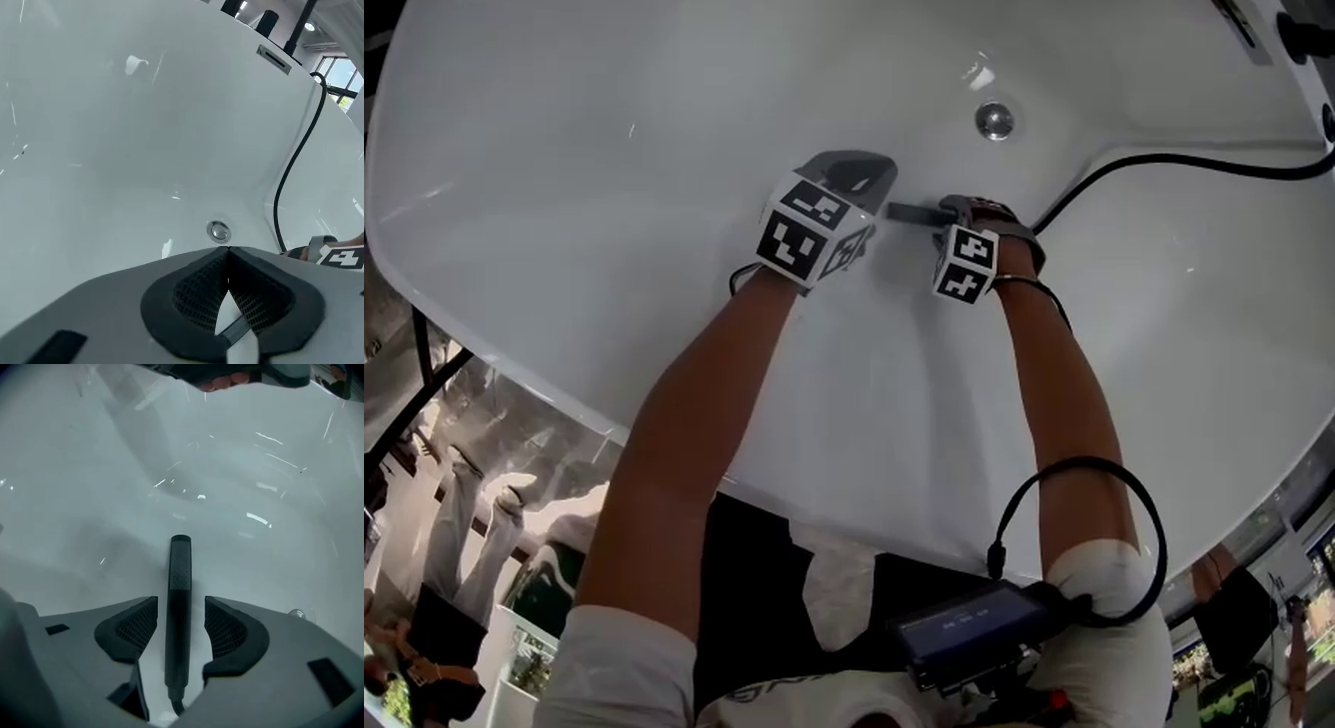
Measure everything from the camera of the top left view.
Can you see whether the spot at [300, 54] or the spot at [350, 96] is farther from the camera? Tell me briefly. The farther one is the spot at [300, 54].
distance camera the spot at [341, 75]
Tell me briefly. Depth: 318 cm.
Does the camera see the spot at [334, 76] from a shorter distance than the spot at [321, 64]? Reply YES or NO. YES
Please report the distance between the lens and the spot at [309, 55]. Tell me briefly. I'd say 448 cm.
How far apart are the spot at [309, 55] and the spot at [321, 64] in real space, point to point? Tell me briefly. About 95 cm.
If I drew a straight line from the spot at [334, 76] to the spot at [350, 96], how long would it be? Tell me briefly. I get 154 cm.
